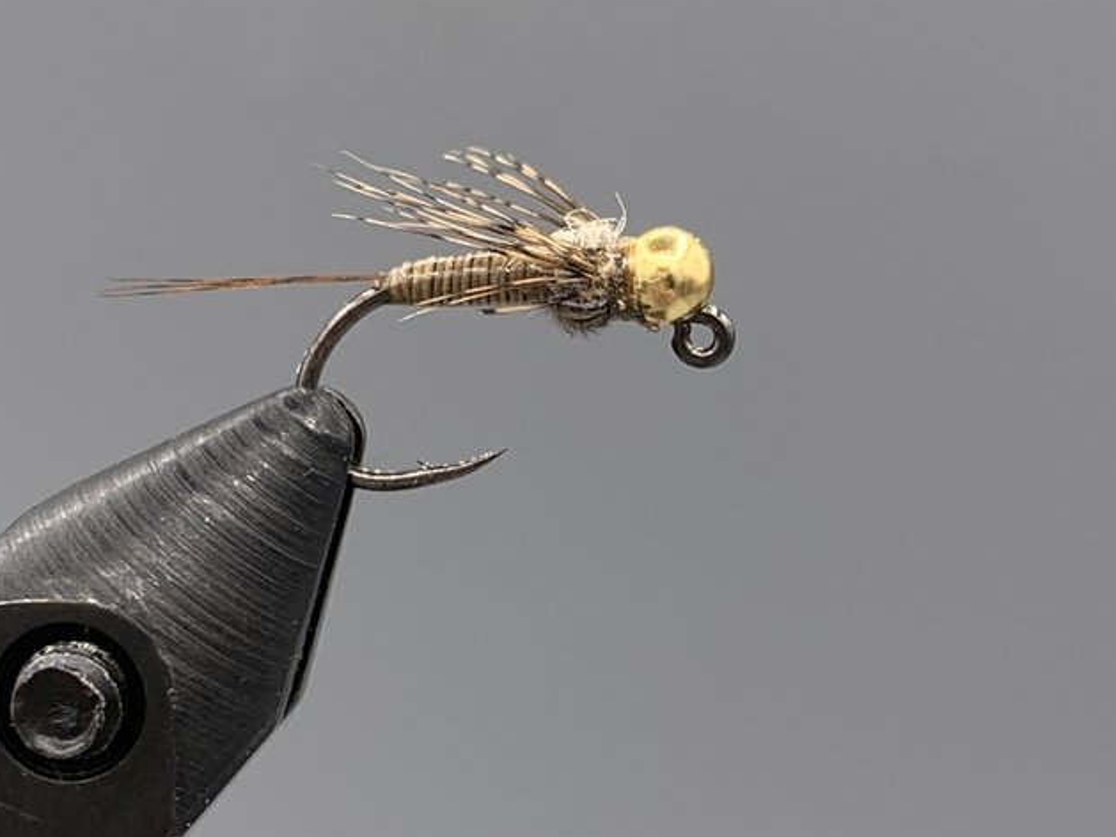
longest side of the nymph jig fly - 20 mm
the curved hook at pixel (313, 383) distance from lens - 85 mm
